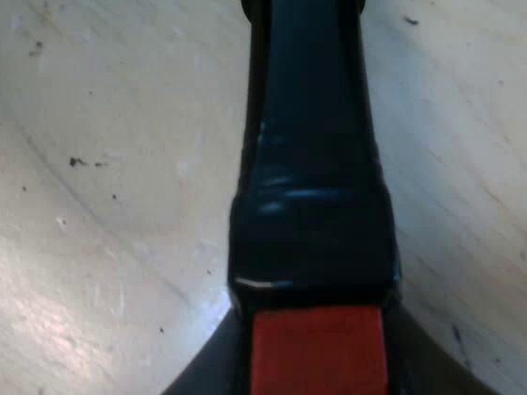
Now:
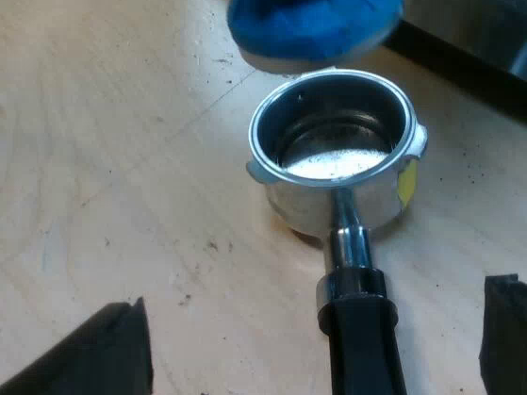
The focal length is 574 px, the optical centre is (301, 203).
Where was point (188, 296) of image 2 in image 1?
[38, 44]
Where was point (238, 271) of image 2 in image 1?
[99, 9]
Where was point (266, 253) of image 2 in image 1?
out of view
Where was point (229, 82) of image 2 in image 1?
out of view
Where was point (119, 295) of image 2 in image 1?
out of view
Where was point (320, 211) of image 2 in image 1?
out of view
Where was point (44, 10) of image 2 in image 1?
out of view
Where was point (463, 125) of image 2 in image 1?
out of view
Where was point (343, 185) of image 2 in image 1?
out of view
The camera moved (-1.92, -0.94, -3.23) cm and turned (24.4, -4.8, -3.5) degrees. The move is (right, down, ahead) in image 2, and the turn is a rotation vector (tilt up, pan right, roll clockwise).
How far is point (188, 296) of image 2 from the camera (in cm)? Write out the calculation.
Match in image 1: (38, 44)
Lens distortion: small
Corrected for the turn = (38, 44) rotated by (-24.4, 4.8, 3.5) degrees = (103, 281)
Parallax in x = 103 − 188 = -85 px
Pixels from centre = 103 − 301 = -198 px
Depth = (focal length × move right − pixels from centre × move ahead) ÷ parallax = (574 × (-1.92) − (-198) × (-3.23)) ÷ (-85) = (-1102.08 − 639.54) ÷ (-85) = -1741.62 ÷ (-85) = 20.5 cm
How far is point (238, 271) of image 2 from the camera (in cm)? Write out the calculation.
Match in image 1: (99, 9)
Lens distortion: small
Corrected for the turn = (99, 9) rotated by (-24.4, 4.8, 3.5) degrees = (165, 252)
Parallax in x = 165 − 238 = -73 px
Pixels from centre = 165 − 301 = -136 px
Depth = (focal length × move right − pixels from centre × move ahead) ÷ parallax = (574 × (-1.92) − (-136) × (-3.23)) ÷ (-73) = (-1102.08 − 439.28) ÷ (-73) = -1541.36 ÷ (-73) = 21.1 cm
